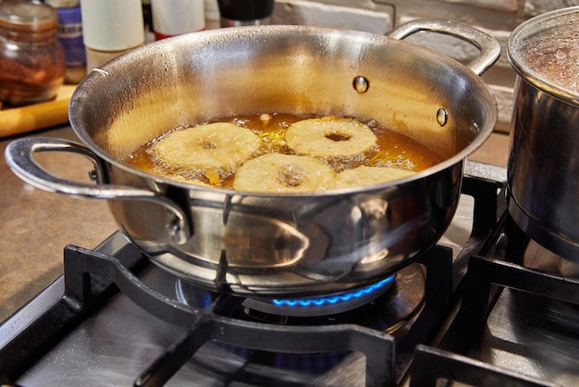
Say which is more distant from the camera: the pot's curved handle located at [79, 189] or the apple ring fritter located at [208, 147]. Answer: The apple ring fritter.
Say which is more distant from the camera: the spot at [295, 173] or the spot at [269, 109]. Answer: The spot at [269, 109].
Say which is more distant from the camera: the spot at [415, 229] or the spot at [371, 147]. Answer: The spot at [371, 147].
Please estimate how far the apple ring fritter located at [208, 147] lies from the pot's curved handle located at [79, 189]. Answer: 21.0 centimetres.
Where along the depth axis is the gas burner located at [331, 307], counting from the camera? Answer: 72.3 centimetres.
